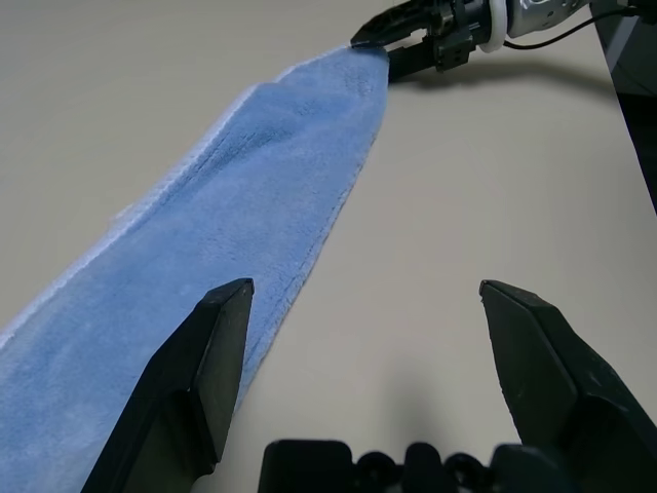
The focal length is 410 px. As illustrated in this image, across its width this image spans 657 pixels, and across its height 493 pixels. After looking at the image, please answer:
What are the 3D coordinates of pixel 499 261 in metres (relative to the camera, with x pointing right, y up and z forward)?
(0.097, -0.007, 0.230)

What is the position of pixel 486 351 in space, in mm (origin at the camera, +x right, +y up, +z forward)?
(75, -49, 193)

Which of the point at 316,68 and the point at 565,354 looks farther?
the point at 316,68

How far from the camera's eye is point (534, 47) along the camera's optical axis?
444 millimetres

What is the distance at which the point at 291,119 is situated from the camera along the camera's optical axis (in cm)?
31.1

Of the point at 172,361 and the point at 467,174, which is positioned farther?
the point at 467,174

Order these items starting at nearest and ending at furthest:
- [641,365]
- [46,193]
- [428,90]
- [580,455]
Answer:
[580,455], [641,365], [46,193], [428,90]

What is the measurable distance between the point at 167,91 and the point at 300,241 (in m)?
0.229

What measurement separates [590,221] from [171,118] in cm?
31.5

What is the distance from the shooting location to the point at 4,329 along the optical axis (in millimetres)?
191

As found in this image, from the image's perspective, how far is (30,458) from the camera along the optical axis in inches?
5.94

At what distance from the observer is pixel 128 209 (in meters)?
0.250

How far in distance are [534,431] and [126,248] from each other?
212 mm

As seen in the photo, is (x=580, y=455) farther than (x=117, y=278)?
No

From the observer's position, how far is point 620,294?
21.5 cm

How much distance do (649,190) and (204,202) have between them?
29.7 centimetres

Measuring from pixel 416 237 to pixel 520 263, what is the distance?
60 mm

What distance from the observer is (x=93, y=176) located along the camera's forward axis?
27.3 cm

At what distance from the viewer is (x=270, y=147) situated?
28.8 centimetres

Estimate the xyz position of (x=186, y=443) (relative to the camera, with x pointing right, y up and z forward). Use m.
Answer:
(-0.029, -0.039, 0.081)

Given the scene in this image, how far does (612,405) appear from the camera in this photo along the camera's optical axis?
0.233 feet

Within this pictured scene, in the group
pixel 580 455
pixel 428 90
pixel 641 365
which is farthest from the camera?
pixel 428 90

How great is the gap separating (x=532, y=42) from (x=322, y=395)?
0.475m
